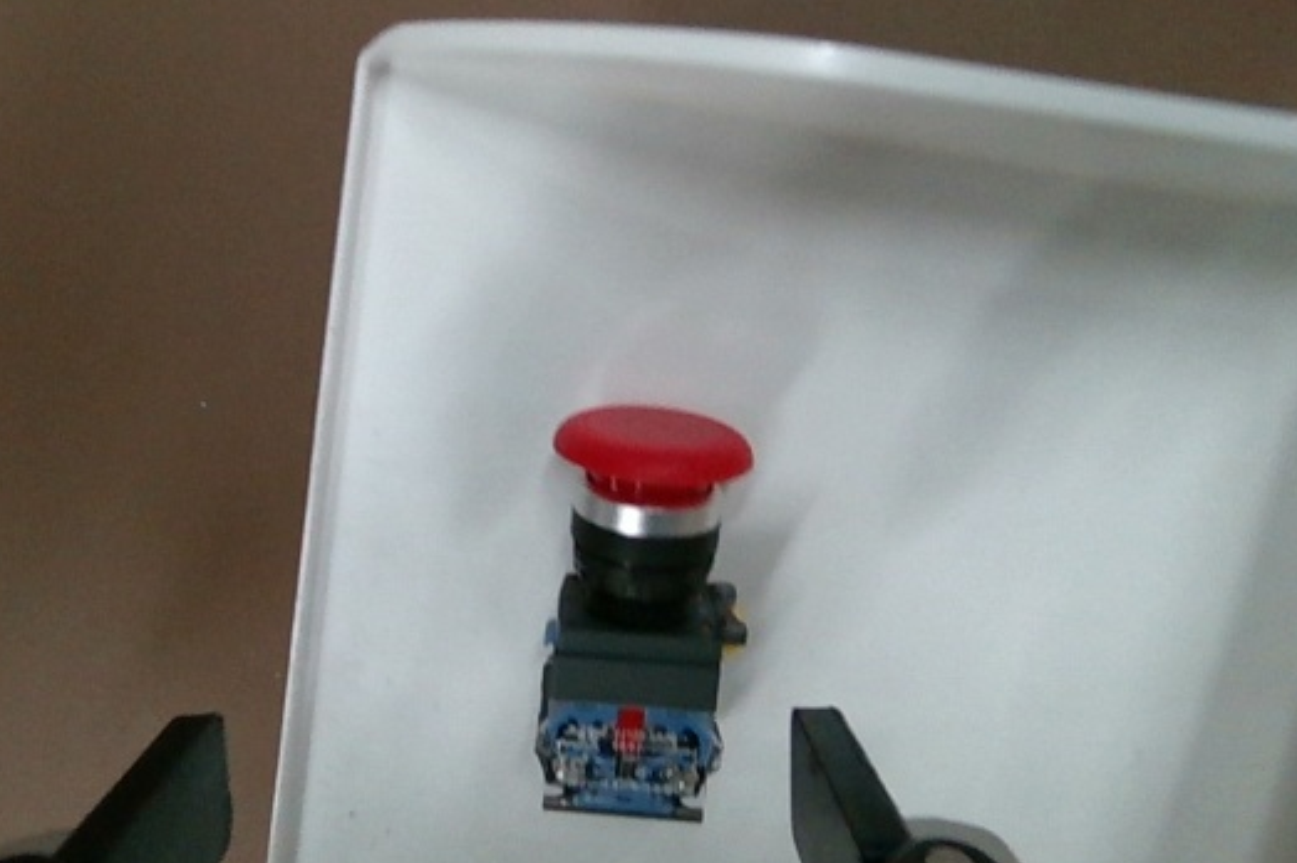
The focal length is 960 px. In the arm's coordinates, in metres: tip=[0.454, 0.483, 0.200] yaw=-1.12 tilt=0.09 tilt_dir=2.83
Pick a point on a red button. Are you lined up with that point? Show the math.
Red button: pixel (643, 611)
Where the gripper would land: (545, 568)
Error right in the image ≈ 0.024 m
Error up in the image ≈ -0.003 m
Image right, in the arm's axes = (cos(yaw), sin(yaw)) = (cos(-1.12), sin(-1.12)) = (0.436, -0.900)
Image up, in the arm's axes = (-sin(yaw), cos(yaw)) = (0.900, 0.436)
Move = error right · image right + error up · image up = 0.024 · (0.436, -0.900) + (-0.003) · (0.900, 0.436) = (0.008, -0.023) m
Target = tip + move = (0.454, 0.483) + (0.008, -0.023) = (0.462, 0.460) m
Length of the move = √(0.008² + (-0.023)²) = 0.024 m
Lined up (within 0.02 m)? 0.024 ≥ 0.02, so no
